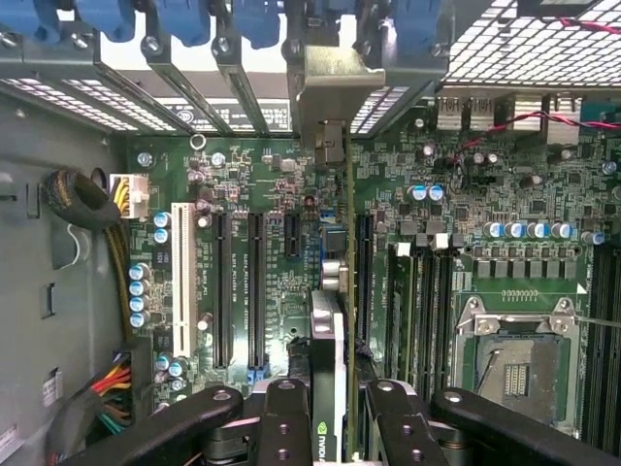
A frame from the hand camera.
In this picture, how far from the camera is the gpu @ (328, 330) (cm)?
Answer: 13.3 cm
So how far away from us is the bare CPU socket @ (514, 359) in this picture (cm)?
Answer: 22.7 cm
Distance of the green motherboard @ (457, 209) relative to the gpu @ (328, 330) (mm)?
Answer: 129 mm
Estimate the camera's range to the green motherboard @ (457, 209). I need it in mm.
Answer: 222 mm
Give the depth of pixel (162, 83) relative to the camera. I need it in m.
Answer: 0.131 m
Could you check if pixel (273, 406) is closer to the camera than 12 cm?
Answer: yes
